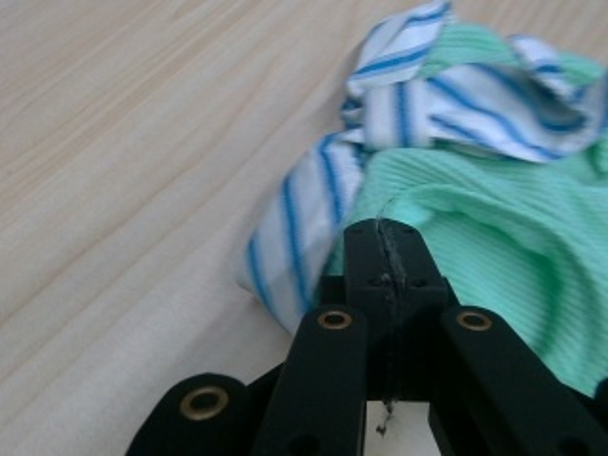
Q: Which of these is closer to the viewer: the point at (128, 145) or the point at (295, 215)? Use a full sentence.
A: Comparing the point at (128, 145) with the point at (295, 215), the nearer to the camera is the point at (295, 215).
Q: Which of these is closer to the viewer: the point at (40, 310) or the point at (270, 65)? Use a full sentence.
A: Comparing the point at (40, 310) with the point at (270, 65), the nearer to the camera is the point at (40, 310).
Q: Which of these is closer to the viewer: the point at (318, 409) or the point at (536, 179)? Use a full sentence.
A: Comparing the point at (318, 409) with the point at (536, 179), the nearer to the camera is the point at (318, 409).
Q: Tell me the distance from the camera to the point at (265, 99). Use a full sentence.
A: The picture puts the point at (265, 99) at a depth of 16.6 cm.
